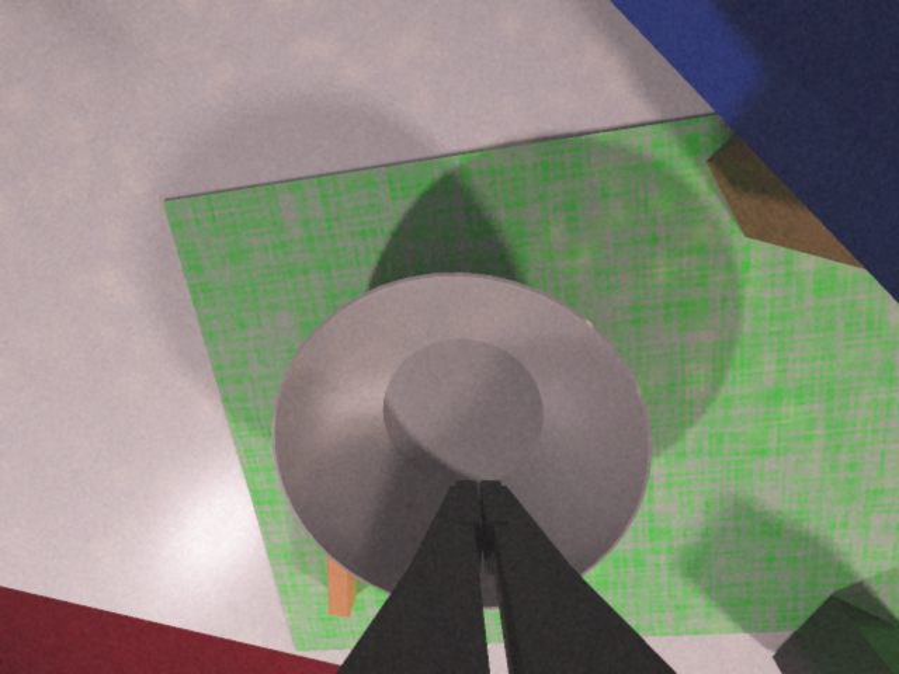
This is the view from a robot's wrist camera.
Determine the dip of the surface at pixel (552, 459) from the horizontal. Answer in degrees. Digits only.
34
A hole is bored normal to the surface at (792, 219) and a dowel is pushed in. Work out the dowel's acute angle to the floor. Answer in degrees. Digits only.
0
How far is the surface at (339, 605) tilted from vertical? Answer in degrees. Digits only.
90
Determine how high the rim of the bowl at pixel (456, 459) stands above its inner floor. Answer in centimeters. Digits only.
4
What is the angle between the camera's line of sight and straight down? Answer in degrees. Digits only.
18
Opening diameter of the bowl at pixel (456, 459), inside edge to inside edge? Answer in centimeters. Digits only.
16
